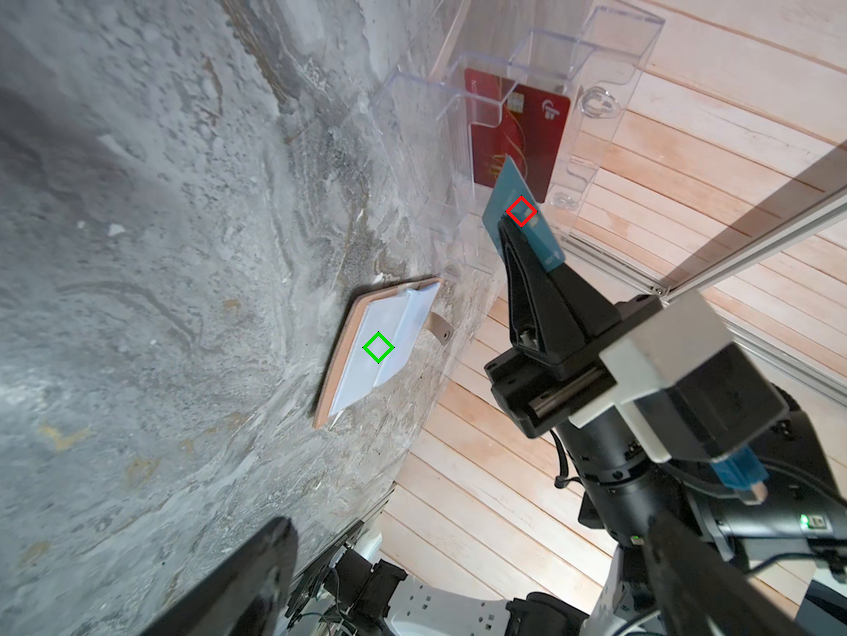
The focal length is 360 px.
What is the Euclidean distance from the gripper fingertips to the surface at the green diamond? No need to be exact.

Around 0.21 m.

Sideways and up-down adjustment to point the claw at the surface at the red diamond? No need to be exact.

0.03 m right and 0.05 m up.

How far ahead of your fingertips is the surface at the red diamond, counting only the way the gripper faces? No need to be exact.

Around 0.14 m.

